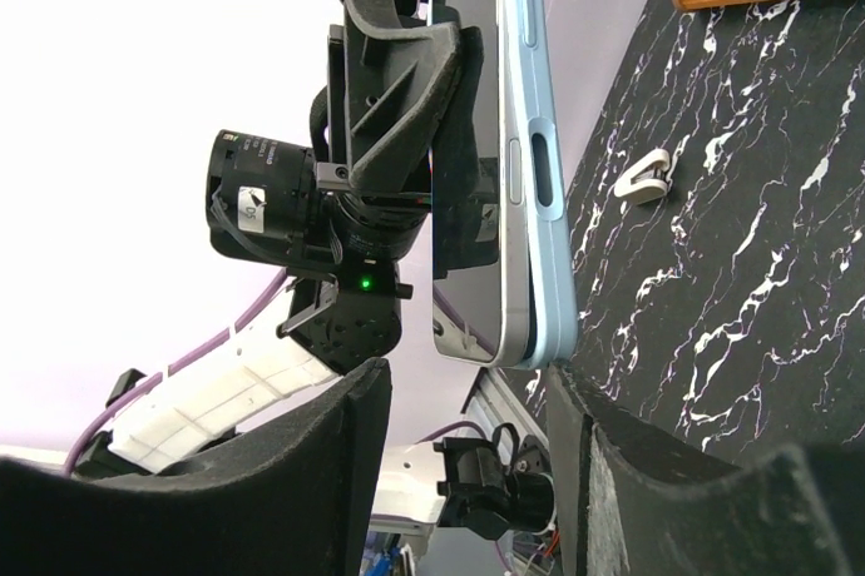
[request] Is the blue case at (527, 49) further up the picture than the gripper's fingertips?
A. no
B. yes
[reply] B.
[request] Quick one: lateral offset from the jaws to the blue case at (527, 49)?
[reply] 0.7 in right
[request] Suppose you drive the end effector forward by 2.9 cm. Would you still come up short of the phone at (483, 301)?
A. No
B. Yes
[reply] A.
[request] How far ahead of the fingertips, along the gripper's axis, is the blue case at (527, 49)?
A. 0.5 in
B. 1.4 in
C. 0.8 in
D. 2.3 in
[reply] D.
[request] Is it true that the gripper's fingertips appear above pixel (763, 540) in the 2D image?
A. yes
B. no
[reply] A.
